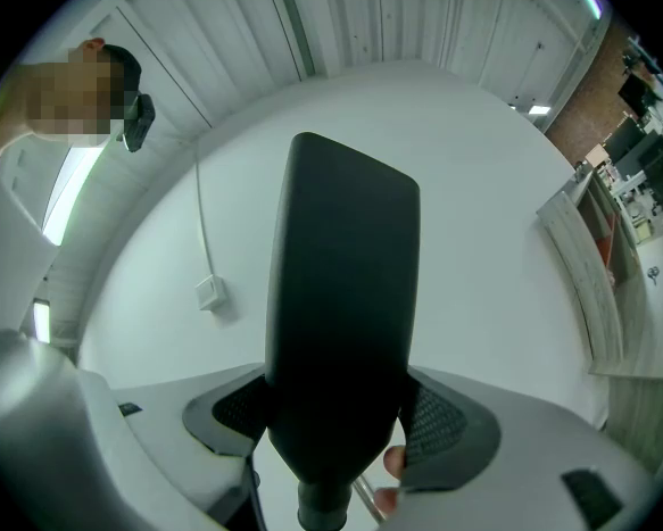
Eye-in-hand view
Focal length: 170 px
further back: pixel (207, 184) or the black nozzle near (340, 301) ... pixel (207, 184)
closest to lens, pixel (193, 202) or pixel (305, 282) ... pixel (305, 282)
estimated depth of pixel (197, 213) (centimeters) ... 63
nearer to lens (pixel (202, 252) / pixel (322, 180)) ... pixel (322, 180)
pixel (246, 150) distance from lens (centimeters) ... 69
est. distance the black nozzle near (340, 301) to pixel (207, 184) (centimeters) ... 93
